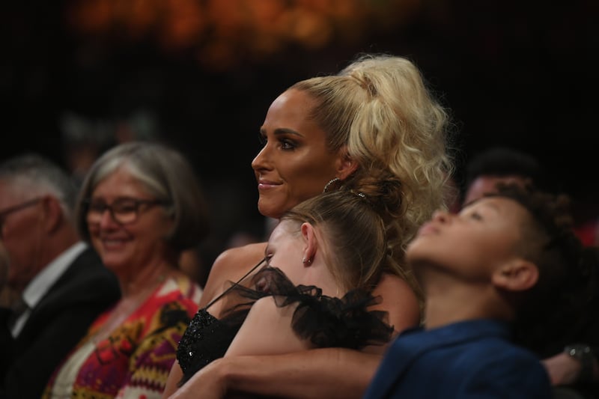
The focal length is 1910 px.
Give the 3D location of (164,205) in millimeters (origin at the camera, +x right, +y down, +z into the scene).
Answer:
(-557, 25, 7852)

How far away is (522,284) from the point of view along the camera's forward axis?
409cm

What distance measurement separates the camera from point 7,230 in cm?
887

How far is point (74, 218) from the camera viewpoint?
26.9 ft

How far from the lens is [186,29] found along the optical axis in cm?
1625

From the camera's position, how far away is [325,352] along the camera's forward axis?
4.65 metres

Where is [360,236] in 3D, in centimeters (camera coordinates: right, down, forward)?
(16, 10, 506)

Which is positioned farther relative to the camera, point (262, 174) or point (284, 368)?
point (262, 174)

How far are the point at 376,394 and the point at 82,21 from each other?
12679mm

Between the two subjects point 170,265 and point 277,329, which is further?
point 170,265

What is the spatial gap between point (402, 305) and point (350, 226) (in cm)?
26

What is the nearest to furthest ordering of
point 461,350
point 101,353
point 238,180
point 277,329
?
point 461,350 → point 277,329 → point 101,353 → point 238,180

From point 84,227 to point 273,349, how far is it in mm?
3621

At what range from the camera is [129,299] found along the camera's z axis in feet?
25.5

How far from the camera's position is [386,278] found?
17.1 feet

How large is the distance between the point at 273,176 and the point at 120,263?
86.9 inches

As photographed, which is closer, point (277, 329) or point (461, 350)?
point (461, 350)

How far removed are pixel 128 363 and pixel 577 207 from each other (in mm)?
7199

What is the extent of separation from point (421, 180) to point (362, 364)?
46.4 inches

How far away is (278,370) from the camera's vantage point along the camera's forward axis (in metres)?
4.60

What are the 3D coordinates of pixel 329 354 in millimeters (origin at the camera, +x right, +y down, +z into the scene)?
(74, 377, 4637)

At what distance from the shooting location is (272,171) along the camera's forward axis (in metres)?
5.57

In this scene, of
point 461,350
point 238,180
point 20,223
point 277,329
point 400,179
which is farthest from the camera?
point 238,180
